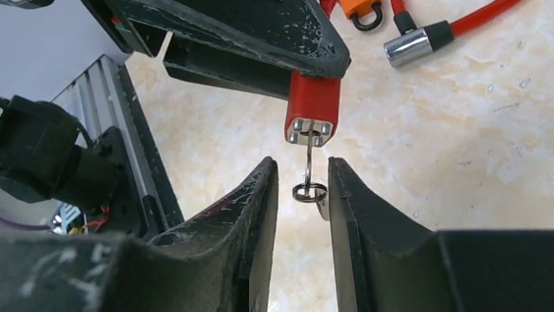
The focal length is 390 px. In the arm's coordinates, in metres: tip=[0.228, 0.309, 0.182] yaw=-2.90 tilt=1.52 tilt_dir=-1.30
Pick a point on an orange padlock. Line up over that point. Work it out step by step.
Orange padlock: pixel (359, 0)
Spot straight below the gripper: (413, 270)
Offset right in the image ≈ -0.008 m
Offset up in the image ≈ 0.269 m
Image right, in the arm's axes = (cos(yaw), sin(yaw)) = (cos(-2.90), sin(-2.90)) = (-0.971, -0.239)
Image up, in the arm's axes = (-sin(yaw), cos(yaw)) = (0.239, -0.971)
Move = offset right × image right + offset up × image up = -0.008 × (-0.971, -0.239) + 0.269 × (0.239, -0.971) = (0.072, -0.259) m
New position = tip + move = (0.228, 0.309) + (0.072, -0.259) = (0.300, 0.050) m
Length of the move = √(0.072² + (-0.259)²) = 0.269 m
Lined up already (within 0.02 m)? 0.269 ≥ 0.02, so no
